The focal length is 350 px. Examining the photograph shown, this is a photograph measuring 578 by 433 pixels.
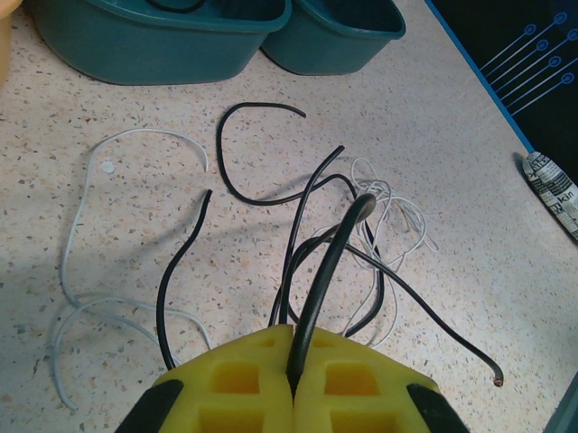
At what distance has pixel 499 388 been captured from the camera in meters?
0.279

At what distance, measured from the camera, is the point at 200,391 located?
60mm

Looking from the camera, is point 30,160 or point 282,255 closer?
point 30,160

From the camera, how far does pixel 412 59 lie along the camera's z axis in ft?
1.652

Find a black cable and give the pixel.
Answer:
(327, 262)

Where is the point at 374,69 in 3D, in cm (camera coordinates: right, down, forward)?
(10.3, -17.8, 42.4)

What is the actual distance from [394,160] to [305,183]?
12.8cm

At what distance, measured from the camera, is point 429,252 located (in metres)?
0.314

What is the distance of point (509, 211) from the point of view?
1.446ft

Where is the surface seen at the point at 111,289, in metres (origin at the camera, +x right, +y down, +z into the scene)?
(-0.085, 0.035, 0.168)

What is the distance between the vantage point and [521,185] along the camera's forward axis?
502 millimetres

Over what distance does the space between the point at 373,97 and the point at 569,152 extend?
441mm

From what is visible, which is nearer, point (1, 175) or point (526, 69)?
point (1, 175)

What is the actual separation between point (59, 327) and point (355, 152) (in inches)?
10.19

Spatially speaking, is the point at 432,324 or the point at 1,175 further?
the point at 432,324

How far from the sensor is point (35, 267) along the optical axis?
15.6 centimetres

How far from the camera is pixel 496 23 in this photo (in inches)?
25.60

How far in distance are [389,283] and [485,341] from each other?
110 mm
